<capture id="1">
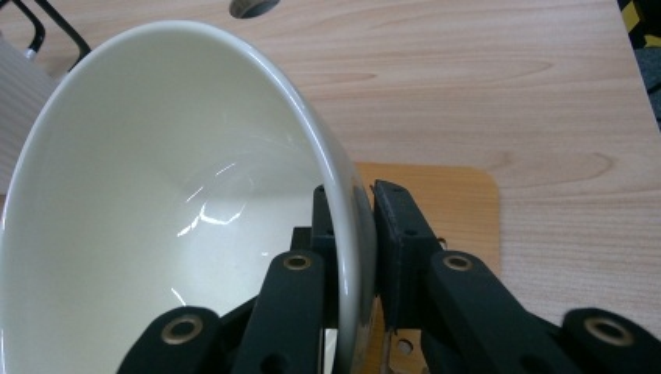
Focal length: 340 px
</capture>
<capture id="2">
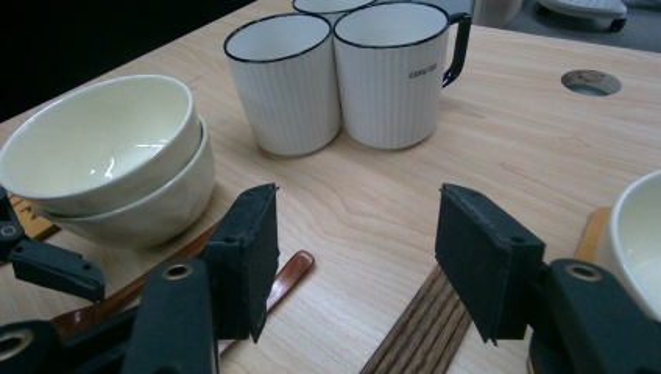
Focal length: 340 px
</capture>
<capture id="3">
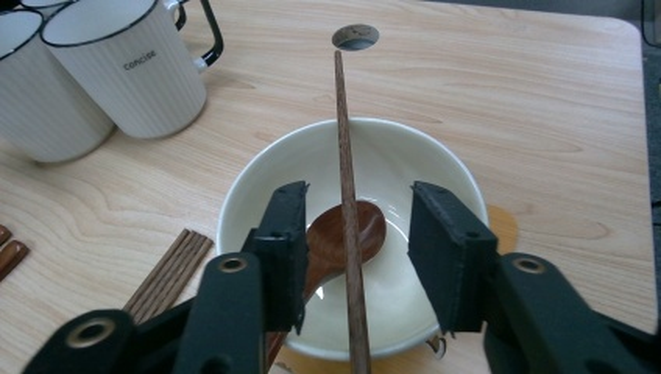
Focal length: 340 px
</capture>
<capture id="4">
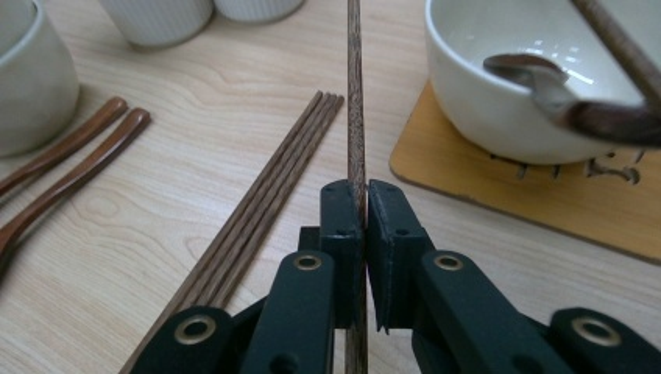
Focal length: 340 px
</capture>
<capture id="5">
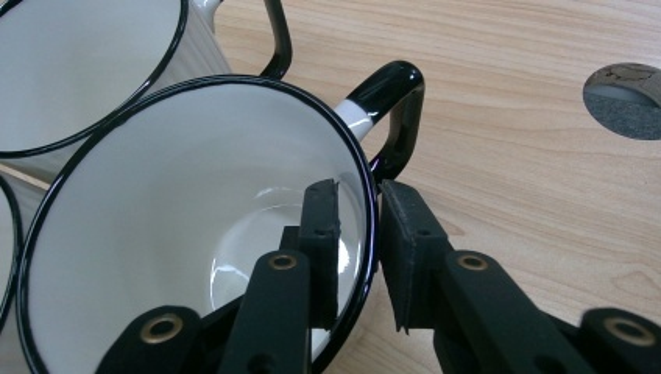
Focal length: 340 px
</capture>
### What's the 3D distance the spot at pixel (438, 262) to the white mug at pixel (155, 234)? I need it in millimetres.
roughly 94 millimeters

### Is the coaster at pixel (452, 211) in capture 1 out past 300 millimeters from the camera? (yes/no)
no

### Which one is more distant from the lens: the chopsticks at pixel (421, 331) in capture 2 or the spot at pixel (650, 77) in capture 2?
the spot at pixel (650, 77) in capture 2

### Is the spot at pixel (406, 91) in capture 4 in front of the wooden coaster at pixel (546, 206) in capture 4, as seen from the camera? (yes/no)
no

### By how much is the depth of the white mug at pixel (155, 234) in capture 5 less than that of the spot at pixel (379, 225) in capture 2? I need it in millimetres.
128 millimeters

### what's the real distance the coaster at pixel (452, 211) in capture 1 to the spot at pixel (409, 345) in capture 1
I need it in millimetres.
roughly 62 millimeters

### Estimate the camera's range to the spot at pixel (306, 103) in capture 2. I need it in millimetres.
roughly 264 millimeters

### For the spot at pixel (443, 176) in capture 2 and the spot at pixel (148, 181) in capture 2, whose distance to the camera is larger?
the spot at pixel (443, 176) in capture 2

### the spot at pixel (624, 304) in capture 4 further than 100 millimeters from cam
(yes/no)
yes

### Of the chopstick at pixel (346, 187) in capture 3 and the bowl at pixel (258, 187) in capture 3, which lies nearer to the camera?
the chopstick

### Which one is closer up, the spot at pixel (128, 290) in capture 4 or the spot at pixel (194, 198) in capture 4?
the spot at pixel (128, 290) in capture 4

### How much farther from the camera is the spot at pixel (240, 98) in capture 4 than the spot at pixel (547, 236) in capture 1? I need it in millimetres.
96 millimeters

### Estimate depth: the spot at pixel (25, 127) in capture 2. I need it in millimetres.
roughly 224 millimeters

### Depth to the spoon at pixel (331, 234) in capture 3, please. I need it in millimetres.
roughly 186 millimeters

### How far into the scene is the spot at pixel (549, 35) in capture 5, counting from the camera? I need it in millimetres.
roughly 202 millimeters

